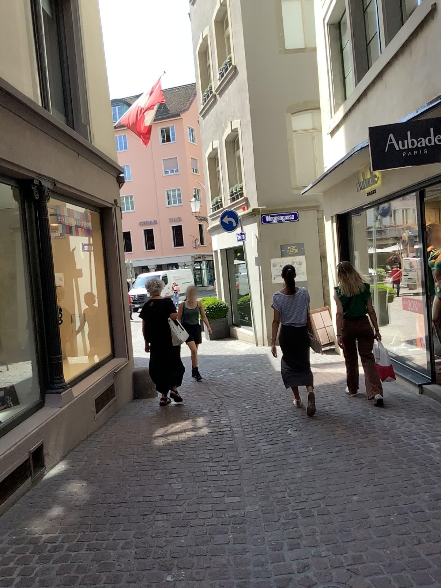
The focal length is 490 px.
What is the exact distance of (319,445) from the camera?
4207 millimetres

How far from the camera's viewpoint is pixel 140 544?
2.79 m

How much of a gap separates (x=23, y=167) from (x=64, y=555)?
2846mm

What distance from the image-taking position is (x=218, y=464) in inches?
158

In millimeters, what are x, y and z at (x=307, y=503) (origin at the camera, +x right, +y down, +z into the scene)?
(557, 1358, 3146)

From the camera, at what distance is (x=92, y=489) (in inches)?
142

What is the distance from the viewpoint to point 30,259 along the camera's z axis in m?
4.45

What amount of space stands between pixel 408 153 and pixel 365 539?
3018 mm

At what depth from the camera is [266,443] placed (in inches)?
175

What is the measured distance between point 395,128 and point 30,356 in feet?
12.5

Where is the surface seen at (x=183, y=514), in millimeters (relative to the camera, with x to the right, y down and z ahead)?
(-241, 1424, 3129)

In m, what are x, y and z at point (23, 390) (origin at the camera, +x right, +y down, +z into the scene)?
(-1.81, 0.90, 4.46)

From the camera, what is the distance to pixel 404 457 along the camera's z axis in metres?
3.71

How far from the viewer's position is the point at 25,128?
13.3ft

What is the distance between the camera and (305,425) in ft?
15.9

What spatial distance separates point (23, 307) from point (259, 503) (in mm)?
2737
